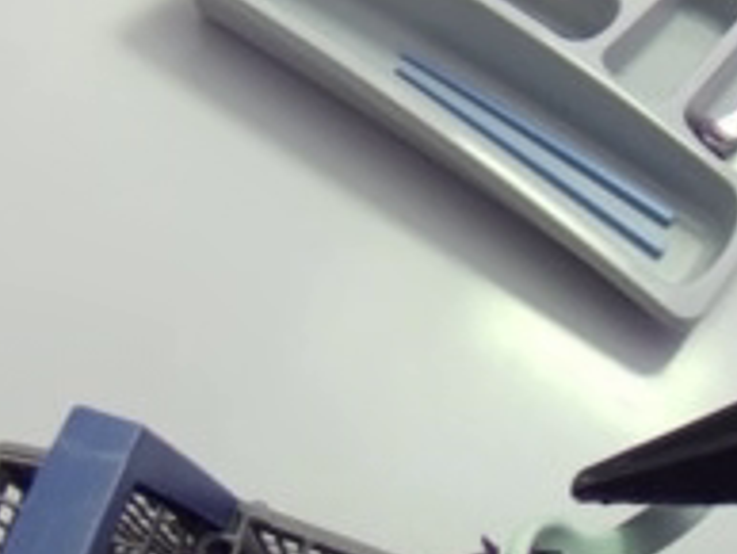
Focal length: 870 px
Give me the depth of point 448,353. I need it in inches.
The camera is 15.4 in from point 448,353.

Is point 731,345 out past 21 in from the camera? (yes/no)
No.

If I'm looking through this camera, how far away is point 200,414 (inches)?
15.0 in, roughly.

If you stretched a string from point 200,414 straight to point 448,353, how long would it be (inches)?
Roughly 4.6 in.

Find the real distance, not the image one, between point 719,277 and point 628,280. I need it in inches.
Just about 1.8 in.

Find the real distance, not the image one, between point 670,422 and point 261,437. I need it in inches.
It's about 7.3 in.

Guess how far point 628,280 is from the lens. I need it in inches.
14.5 in or so.

